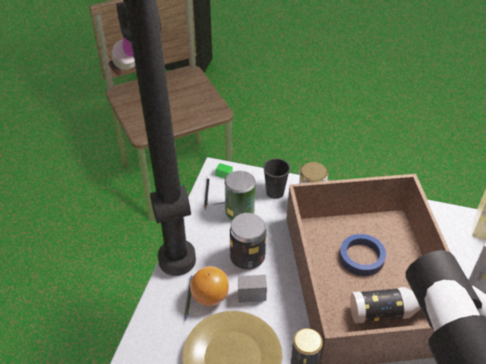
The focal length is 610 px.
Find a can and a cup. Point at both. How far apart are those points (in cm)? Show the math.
Can: pixel (239, 193), depth: about 139.5 cm
Cup: pixel (276, 183), depth: about 147.2 cm
Gap in the image plane: about 9.1 cm
Depth gap = 147.2 - 139.5 = 7.7 cm
Straight-line distance = sqrt(gap in the image plane^2 + depth gap^2) = sqrt(9.1^2 + 7.7^2) = 11.9 cm
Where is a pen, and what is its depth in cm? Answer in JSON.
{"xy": [187, 300], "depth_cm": 130.2}
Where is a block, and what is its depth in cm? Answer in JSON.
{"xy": [223, 170], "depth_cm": 155.6}
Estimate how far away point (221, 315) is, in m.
1.27
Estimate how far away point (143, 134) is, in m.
2.40
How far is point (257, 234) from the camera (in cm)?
129.9
